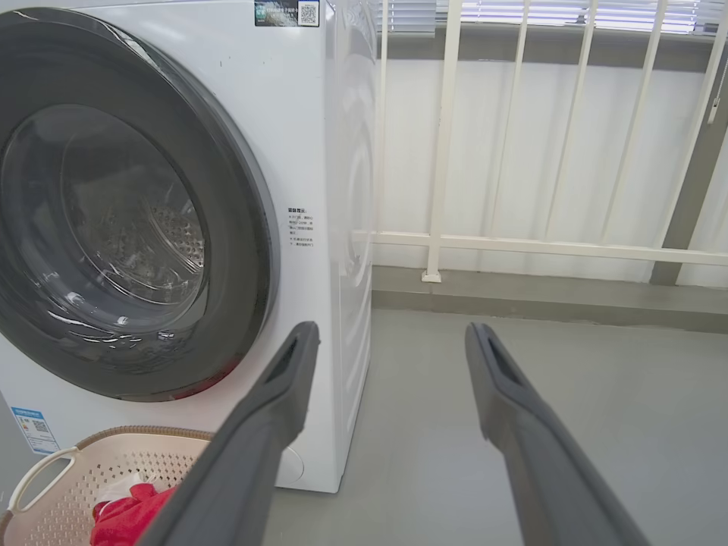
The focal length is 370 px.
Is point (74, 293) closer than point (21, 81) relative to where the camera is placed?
No

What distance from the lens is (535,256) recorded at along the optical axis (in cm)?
148.5

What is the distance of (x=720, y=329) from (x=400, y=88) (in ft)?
4.524

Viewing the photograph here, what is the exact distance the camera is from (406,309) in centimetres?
135.5

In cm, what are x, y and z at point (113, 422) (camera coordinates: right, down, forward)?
(-42.8, 25.6, 62.7)

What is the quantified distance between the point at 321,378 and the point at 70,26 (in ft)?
1.556

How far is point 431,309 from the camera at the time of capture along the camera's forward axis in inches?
52.63

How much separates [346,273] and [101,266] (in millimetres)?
369

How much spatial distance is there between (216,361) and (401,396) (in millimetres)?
536

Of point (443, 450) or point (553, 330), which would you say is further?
point (553, 330)

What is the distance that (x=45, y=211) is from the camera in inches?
22.10

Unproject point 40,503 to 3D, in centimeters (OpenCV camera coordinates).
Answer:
(-45.4, 32.3, 49.7)

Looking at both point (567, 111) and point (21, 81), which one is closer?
point (21, 81)

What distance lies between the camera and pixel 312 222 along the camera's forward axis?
0.458 meters

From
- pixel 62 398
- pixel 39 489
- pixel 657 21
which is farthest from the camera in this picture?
pixel 657 21

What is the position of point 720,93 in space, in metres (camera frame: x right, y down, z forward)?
(1.170, -0.594, 1.180)

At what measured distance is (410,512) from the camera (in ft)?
1.999

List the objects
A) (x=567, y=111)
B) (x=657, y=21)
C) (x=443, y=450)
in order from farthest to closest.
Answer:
(x=567, y=111), (x=657, y=21), (x=443, y=450)

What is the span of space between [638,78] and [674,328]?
84.4 cm

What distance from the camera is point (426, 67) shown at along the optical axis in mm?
1294

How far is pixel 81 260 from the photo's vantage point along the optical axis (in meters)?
0.580

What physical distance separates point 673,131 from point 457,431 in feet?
4.256

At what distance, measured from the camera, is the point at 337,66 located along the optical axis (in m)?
0.427
